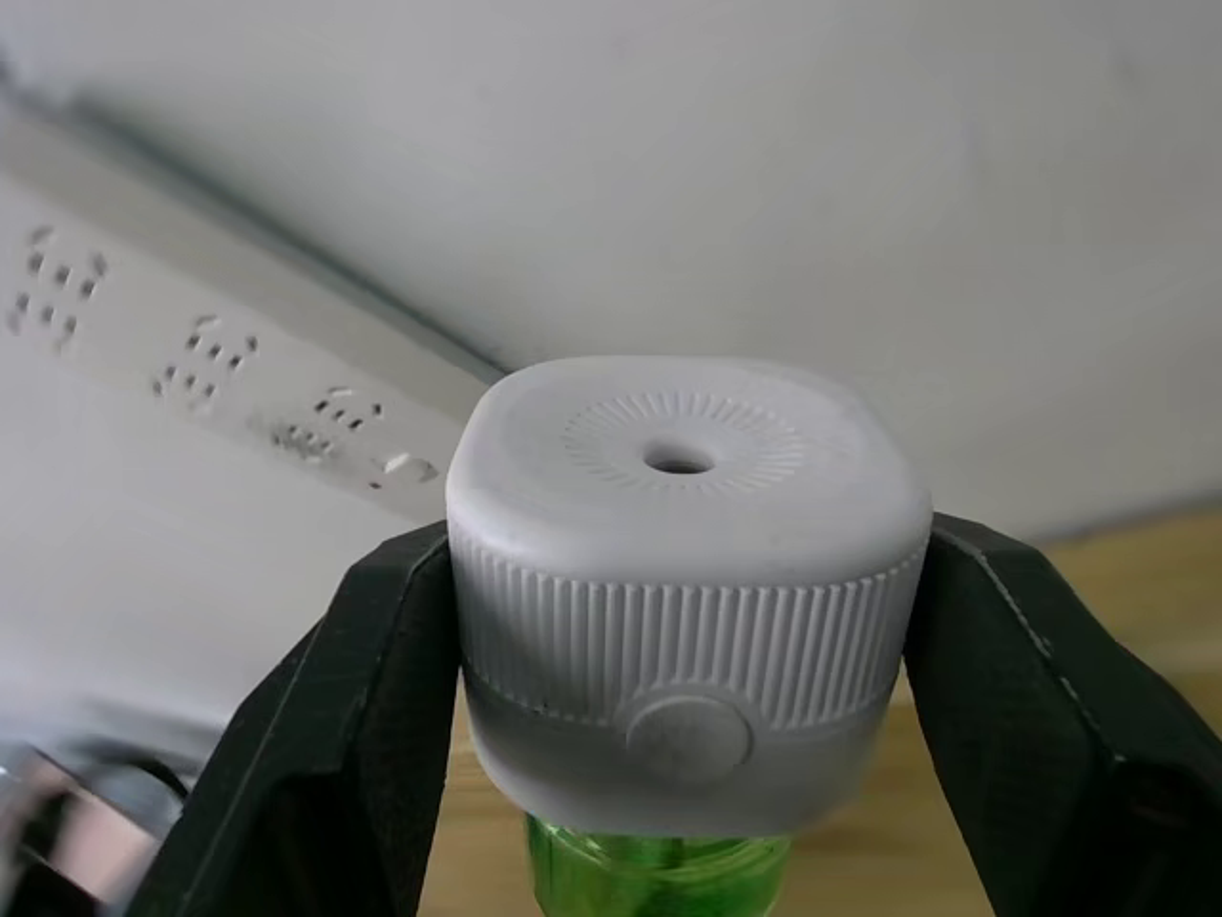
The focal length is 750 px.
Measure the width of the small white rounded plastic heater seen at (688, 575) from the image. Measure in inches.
about 1.9in
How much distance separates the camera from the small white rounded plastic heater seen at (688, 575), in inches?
about 2.8in
